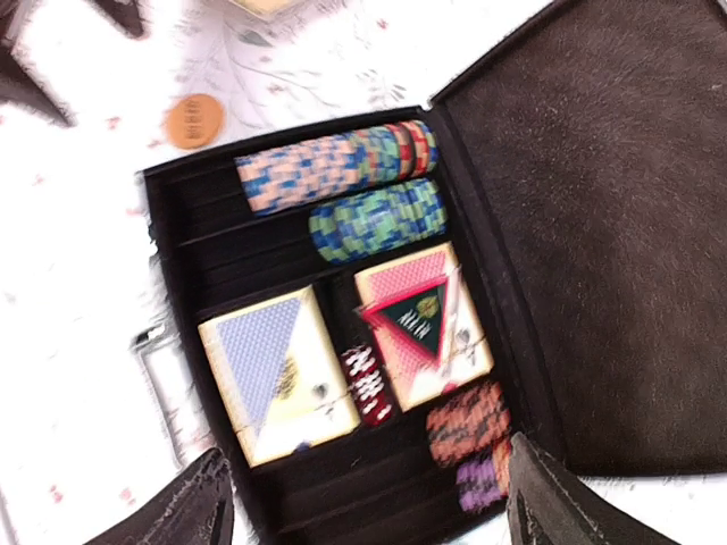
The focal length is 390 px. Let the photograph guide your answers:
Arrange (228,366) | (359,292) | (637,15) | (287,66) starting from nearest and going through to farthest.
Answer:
(637,15)
(228,366)
(359,292)
(287,66)

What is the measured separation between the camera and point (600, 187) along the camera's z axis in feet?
0.58

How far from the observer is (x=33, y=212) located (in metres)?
0.22

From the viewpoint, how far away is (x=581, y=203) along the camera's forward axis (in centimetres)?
19.1

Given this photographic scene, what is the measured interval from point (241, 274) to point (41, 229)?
17.0 cm

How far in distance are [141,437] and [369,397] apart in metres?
0.16

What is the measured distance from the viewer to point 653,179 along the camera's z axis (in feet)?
0.48

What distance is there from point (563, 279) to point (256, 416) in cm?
20.0

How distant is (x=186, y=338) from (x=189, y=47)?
9.58 inches

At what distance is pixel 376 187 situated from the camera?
0.810 ft

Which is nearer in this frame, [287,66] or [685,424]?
[685,424]

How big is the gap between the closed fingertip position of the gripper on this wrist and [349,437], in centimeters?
13.3

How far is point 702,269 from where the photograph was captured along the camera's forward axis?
0.13 meters

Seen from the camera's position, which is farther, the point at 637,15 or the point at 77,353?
the point at 77,353

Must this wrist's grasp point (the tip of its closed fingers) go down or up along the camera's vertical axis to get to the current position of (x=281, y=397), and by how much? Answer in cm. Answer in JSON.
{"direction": "down", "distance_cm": 2.2}

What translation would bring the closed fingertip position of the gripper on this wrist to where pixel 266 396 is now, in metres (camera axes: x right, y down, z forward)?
(-0.058, 0.021, 0.118)

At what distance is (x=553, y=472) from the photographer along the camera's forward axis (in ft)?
0.23

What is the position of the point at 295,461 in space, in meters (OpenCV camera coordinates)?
(-0.043, 0.119, 0.218)

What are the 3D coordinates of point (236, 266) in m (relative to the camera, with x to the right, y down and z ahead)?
(-0.079, -0.002, 0.229)

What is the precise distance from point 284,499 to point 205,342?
112mm

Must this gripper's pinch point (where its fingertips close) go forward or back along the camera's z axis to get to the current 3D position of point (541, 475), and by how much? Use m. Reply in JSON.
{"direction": "back", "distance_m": 0.020}

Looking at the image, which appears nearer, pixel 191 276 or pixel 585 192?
pixel 585 192

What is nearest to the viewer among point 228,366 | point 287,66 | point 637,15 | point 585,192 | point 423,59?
point 637,15

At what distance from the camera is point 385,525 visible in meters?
0.23

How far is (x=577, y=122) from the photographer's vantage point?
0.585 ft

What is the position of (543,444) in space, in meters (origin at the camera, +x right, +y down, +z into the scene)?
(0.122, 0.120, 0.228)

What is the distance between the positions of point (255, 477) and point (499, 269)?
20.0cm
